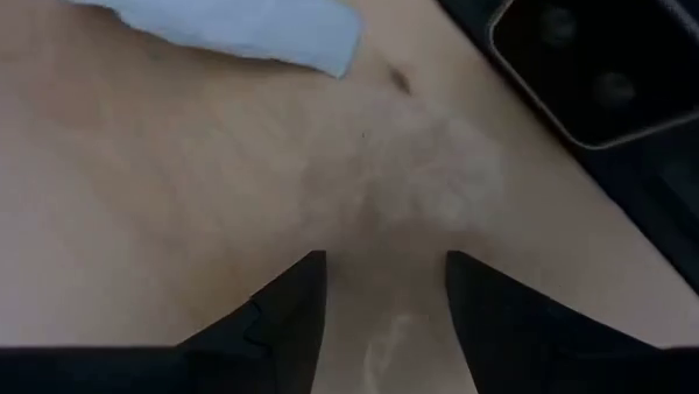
What distance is the spot at (509, 199) from the camera at? Report lengths in cm.
Answer: 9.9 centimeters
what depth is the spot at (9, 154) at
Report lengths in cm.
Answer: 10.9 centimeters
Which is at less depth: the spot at (414, 163) or the spot at (297, 309)?
Answer: the spot at (297, 309)
Camera distance of the spot at (323, 240)? Report lengths in cm.
Answer: 10.2 centimeters
